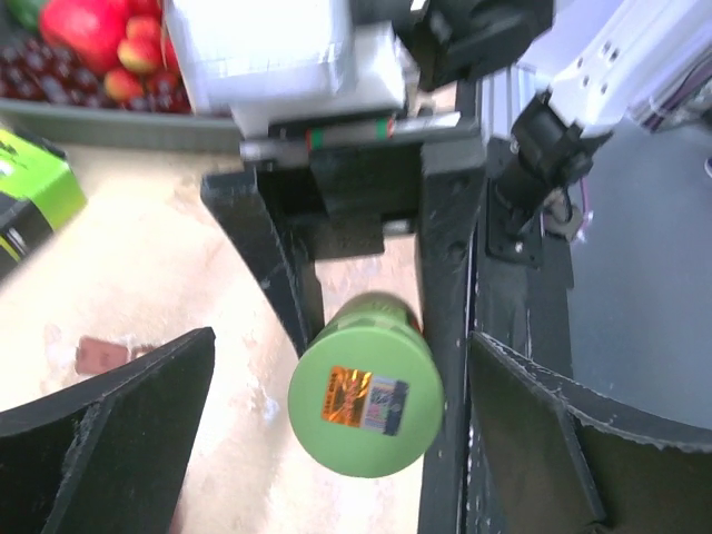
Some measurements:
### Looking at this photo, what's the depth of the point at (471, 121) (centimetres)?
14.5 centimetres

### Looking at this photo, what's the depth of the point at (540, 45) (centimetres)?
68.3 centimetres

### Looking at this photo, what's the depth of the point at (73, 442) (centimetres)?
7.5 centimetres

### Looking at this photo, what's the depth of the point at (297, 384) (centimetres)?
13.8 centimetres

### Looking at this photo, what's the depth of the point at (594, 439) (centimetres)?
6.8 centimetres

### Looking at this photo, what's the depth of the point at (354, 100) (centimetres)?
14.6 centimetres

